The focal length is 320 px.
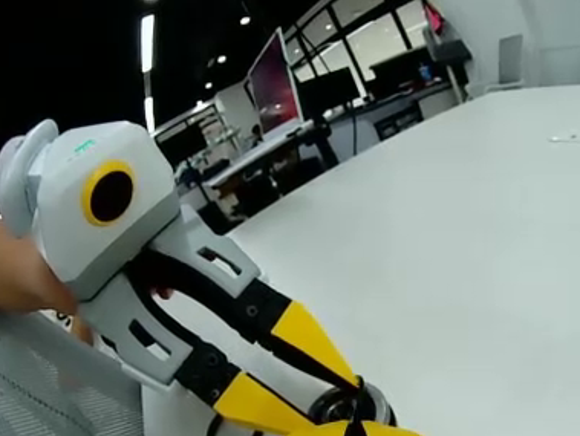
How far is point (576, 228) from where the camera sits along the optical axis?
0.170 metres

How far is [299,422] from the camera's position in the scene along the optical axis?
0.378 feet

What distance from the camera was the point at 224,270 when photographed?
0.539 feet

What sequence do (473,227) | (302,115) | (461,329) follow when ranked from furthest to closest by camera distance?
(302,115) → (473,227) → (461,329)

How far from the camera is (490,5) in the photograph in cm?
156.7

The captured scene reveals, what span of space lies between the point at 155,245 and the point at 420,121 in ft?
7.332

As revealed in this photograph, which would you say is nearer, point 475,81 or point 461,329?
point 461,329

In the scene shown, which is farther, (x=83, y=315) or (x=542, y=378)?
(x=83, y=315)

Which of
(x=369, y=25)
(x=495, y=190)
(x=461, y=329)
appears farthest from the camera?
(x=369, y=25)

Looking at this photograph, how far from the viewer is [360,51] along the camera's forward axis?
3647mm

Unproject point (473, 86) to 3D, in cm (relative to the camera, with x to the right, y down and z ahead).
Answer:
(129.6, -104.2, 199.4)

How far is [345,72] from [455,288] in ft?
8.728

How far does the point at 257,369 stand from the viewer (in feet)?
0.705

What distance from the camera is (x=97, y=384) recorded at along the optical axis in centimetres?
25.2

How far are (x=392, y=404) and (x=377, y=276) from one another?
12.5 cm

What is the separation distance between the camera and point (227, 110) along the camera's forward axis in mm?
4864

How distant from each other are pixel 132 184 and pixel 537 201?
0.303 meters

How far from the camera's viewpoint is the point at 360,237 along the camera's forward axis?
1.086 ft

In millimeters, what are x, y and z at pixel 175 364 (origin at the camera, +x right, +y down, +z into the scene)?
(-52, 61, 124)

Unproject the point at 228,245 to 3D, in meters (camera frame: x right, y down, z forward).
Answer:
(-0.033, 0.014, 0.170)

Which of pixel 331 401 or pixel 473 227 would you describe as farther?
pixel 473 227

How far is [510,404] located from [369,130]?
6.771 ft

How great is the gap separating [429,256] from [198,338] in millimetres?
187
